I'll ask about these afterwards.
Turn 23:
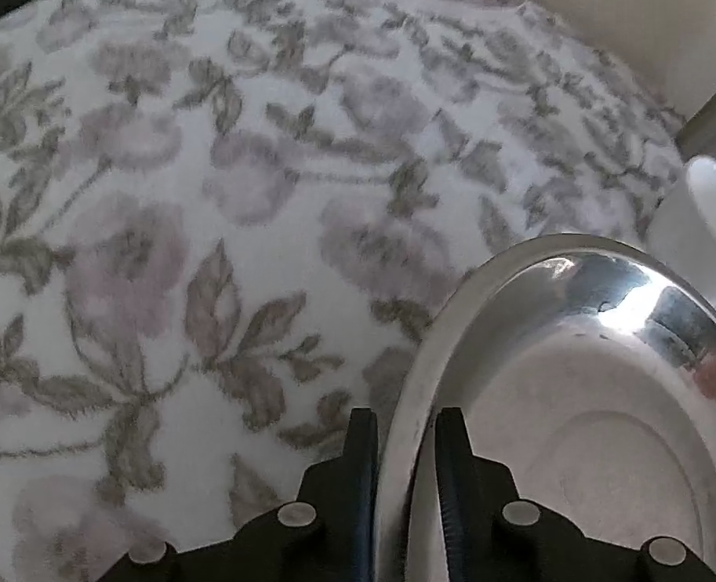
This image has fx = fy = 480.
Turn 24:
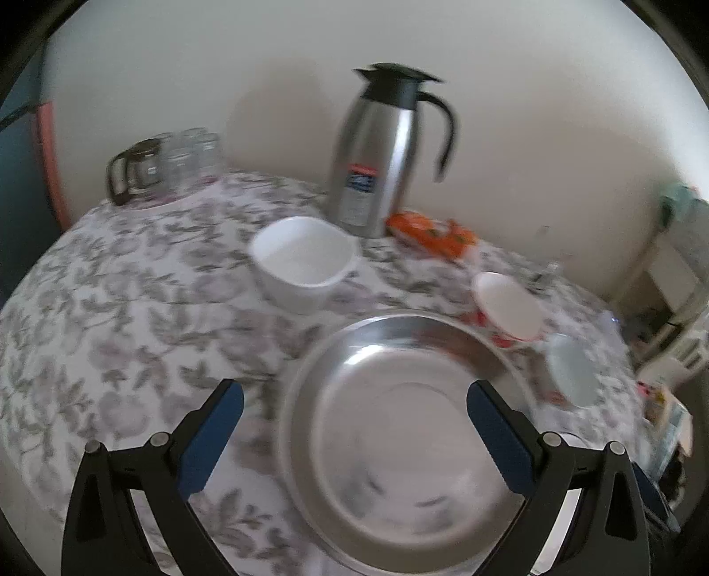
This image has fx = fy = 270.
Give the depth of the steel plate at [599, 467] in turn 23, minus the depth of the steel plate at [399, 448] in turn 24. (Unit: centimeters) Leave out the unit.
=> -4.7
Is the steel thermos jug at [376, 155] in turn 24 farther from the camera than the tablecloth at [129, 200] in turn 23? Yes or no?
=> Yes
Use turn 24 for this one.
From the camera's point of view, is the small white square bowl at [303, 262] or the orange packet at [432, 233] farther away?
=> orange packet
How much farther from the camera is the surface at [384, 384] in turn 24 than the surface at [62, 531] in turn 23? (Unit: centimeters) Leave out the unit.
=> 9.0
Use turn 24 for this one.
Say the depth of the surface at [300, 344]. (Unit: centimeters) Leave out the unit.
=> 28.2
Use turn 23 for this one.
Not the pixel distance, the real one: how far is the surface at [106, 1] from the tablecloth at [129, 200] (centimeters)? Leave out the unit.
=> 21.8
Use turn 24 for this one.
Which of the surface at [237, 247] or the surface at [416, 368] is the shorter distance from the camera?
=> surface at [416, 368]
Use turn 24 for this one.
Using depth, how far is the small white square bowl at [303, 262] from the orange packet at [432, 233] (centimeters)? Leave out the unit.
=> 21.1
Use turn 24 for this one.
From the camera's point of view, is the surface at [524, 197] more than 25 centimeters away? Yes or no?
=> Yes
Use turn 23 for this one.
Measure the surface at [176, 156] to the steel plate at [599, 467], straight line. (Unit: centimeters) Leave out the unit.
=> 24.8
